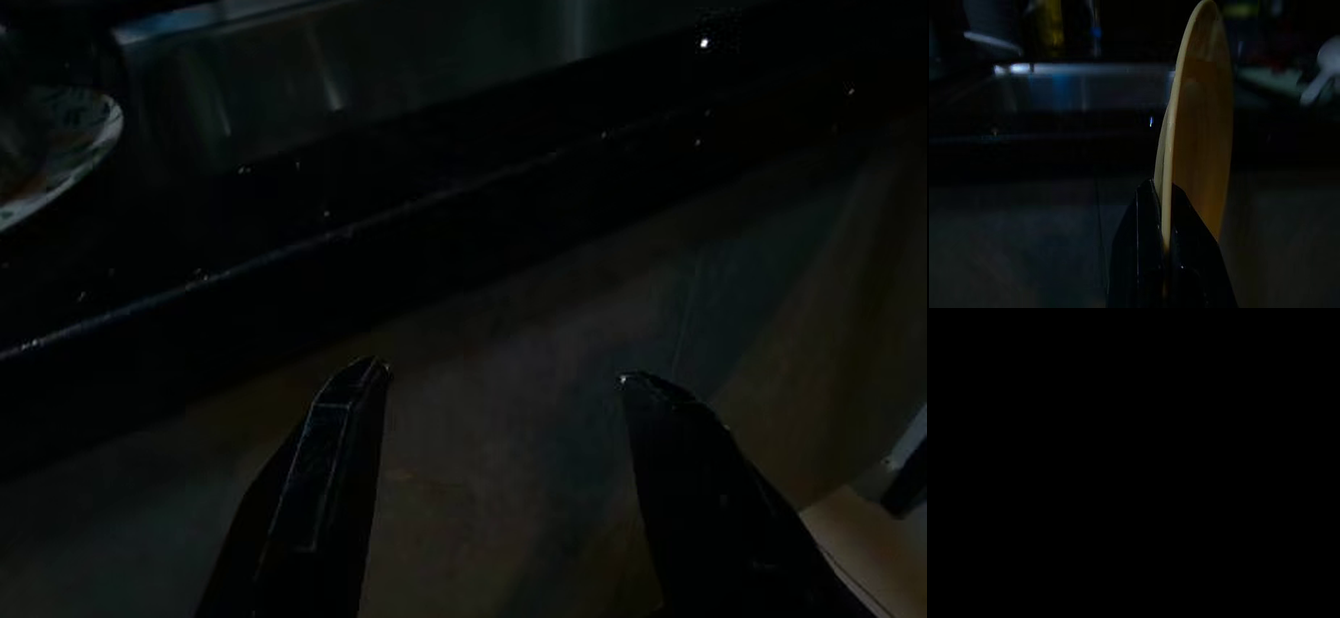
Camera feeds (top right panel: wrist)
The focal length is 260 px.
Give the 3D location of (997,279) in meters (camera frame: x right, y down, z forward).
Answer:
(-0.207, 0.194, 0.389)

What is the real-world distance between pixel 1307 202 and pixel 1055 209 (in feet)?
1.162

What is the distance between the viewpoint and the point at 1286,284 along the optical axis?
0.480m

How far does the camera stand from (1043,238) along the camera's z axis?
1.162ft

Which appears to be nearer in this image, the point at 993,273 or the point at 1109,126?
the point at 1109,126

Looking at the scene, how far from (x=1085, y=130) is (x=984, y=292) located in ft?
1.091

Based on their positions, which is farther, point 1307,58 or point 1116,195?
point 1307,58

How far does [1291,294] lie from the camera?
50.0 centimetres

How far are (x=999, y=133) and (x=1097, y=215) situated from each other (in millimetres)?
159

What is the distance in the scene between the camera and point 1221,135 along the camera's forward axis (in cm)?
20.4

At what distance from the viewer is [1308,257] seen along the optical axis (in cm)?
44.4

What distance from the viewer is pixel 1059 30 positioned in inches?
27.56

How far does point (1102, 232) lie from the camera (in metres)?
0.359

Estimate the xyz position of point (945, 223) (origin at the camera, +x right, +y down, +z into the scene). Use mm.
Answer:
(-236, 89, 322)

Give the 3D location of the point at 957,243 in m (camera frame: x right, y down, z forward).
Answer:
(-0.235, 0.123, 0.343)

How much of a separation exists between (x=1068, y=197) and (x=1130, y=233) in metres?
0.261

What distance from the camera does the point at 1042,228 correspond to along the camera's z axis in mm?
343

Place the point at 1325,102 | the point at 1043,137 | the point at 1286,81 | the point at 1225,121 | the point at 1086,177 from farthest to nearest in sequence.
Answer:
the point at 1286,81 → the point at 1325,102 → the point at 1086,177 → the point at 1043,137 → the point at 1225,121

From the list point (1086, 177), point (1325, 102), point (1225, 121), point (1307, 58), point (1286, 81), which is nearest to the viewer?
point (1225, 121)

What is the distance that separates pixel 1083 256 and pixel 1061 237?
0.052m

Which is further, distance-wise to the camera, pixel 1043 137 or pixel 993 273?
pixel 993 273

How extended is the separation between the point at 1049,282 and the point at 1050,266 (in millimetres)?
40

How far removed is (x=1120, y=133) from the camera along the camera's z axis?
26.0cm
